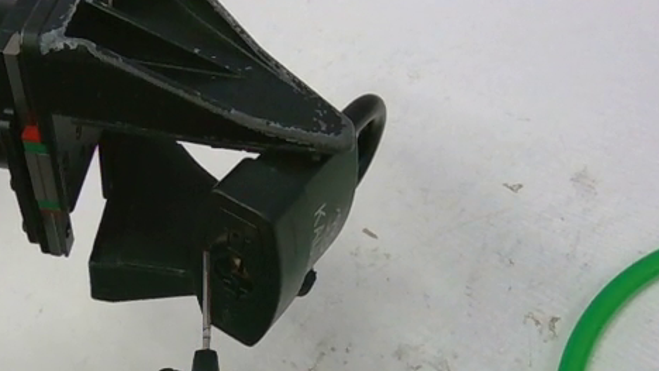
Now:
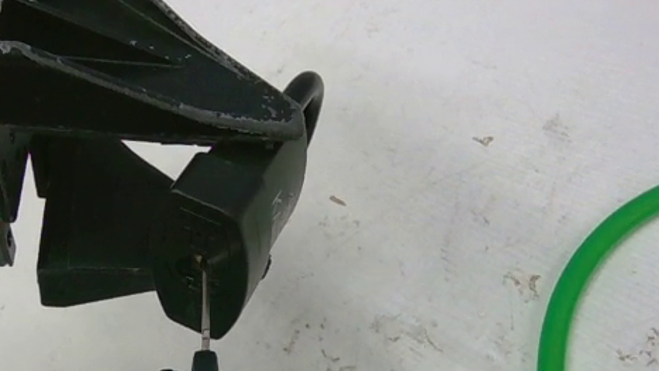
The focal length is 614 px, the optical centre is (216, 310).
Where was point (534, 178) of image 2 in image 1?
[559, 226]
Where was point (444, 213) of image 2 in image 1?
[471, 253]
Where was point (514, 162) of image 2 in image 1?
[541, 210]
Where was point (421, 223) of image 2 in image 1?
[449, 260]
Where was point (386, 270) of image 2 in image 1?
[412, 301]
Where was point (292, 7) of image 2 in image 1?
[338, 50]
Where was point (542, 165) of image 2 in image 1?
[568, 214]
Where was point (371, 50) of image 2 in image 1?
[411, 95]
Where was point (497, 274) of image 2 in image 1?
[519, 313]
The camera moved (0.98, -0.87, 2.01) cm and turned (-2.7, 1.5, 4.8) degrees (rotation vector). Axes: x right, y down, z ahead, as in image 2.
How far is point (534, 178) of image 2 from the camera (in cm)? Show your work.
In image 1: (559, 226)
Lens distortion: small
Without the rotation = (559, 226) rotated by (2.7, -1.5, -4.8) degrees = (532, 170)
Parallax in y = 170 − 178 = -8 px, too small to triangulate
Depth by eye ≈ 34.1 cm
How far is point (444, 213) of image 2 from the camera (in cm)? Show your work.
In image 1: (471, 253)
Lens distortion: small
Without the rotation = (471, 253) rotated by (2.7, -1.5, -4.8) degrees = (447, 204)
Parallax in y = 204 − 213 = -9 px, too small to triangulate
Depth by eye ≈ 35.8 cm
